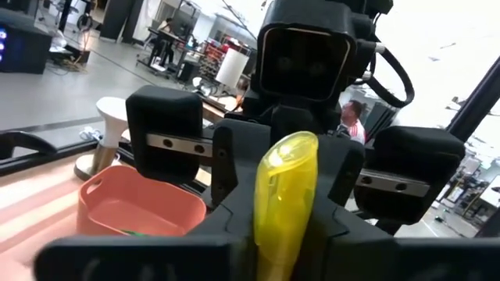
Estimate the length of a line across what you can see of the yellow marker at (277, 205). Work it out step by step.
Physical span ~ 1.7 cm
Opposite edges: (254, 203), (313, 208)
Span in pixels = sqrt((313 - 254)**2 + (208 - 203)**2) = 59 px
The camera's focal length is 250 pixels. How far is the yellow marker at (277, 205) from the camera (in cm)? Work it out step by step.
Distance = focal length * physical span / span in pixels = 250 * 1.7 / 59 = 7.2 cm
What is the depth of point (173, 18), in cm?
486.3
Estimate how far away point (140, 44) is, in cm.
523.4
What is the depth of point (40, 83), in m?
2.85
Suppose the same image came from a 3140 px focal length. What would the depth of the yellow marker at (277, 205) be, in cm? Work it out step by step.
Distance = focal length * physical span / span in pixels = 3140 * 1.7 / 59 = 90.5 cm
